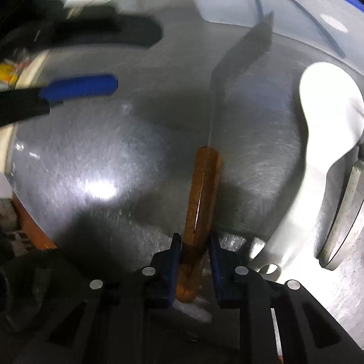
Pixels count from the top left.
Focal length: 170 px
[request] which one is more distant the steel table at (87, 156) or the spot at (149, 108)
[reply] steel table at (87, 156)
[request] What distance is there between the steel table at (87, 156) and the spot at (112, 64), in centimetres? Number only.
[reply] 16.8
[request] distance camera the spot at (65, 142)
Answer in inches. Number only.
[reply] 10.2
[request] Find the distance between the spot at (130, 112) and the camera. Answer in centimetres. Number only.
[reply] 20.9
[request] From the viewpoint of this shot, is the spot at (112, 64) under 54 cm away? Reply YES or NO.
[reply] YES
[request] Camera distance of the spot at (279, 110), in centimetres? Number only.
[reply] 15.5
